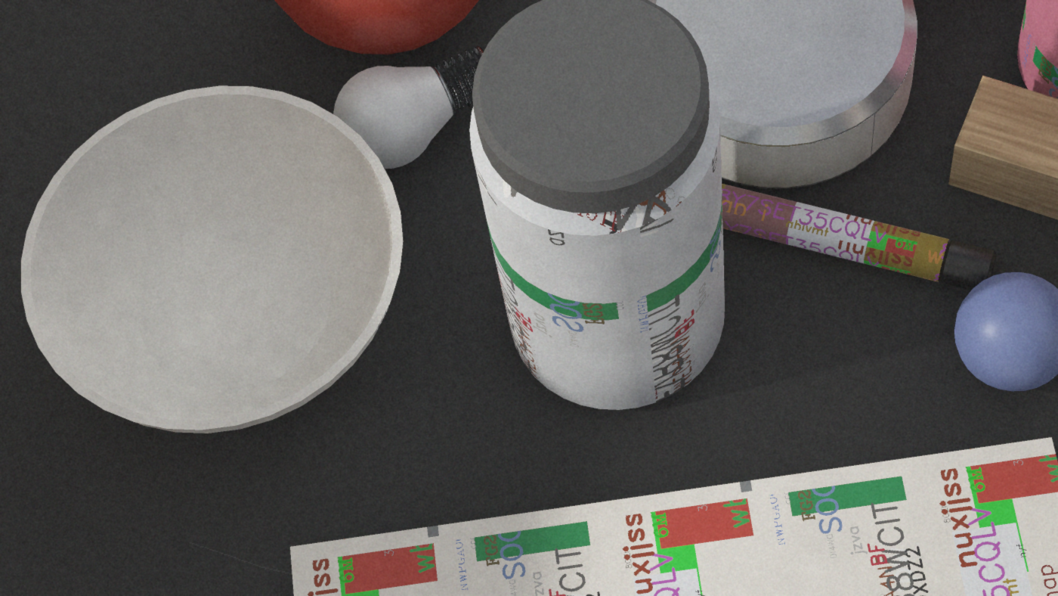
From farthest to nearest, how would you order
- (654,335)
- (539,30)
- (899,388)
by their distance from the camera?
(899,388), (654,335), (539,30)

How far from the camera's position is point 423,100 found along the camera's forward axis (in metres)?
0.724

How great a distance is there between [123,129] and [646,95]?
0.658 feet

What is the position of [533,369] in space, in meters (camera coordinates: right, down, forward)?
(0.001, 0.021, 0.696)

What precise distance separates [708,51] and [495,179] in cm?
13.6

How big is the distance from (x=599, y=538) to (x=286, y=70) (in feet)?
0.653

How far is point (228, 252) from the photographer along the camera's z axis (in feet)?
2.400

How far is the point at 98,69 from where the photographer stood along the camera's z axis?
77.1cm

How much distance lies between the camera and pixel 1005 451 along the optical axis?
2.205 feet

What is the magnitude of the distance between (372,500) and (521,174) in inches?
5.93

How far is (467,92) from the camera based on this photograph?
73.3cm

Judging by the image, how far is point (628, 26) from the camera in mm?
598

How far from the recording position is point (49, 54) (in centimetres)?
77.5

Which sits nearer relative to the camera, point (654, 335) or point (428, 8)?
point (654, 335)

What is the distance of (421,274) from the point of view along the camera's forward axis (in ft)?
2.384

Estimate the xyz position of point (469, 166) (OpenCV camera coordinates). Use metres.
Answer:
(-0.019, -0.042, 0.742)
